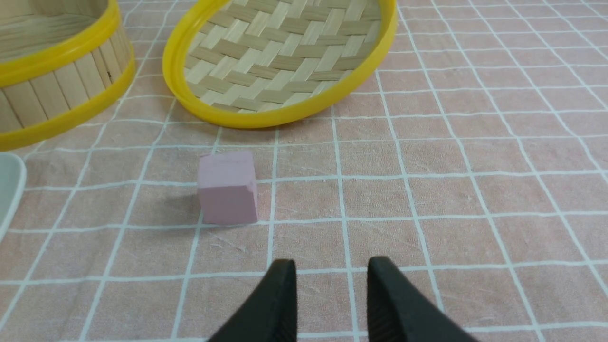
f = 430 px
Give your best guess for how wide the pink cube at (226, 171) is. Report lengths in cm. Approximately 3.5 cm.
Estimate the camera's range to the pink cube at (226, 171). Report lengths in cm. Looks like 27.3 cm.
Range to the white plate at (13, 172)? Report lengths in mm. Roughly 293 mm from the viewpoint.
